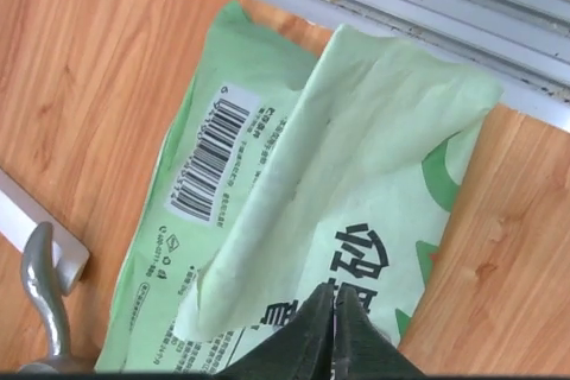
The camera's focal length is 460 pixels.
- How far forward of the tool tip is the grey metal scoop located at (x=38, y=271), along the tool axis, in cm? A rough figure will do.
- 10 cm
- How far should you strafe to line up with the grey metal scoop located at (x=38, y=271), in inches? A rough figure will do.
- left by 8 in
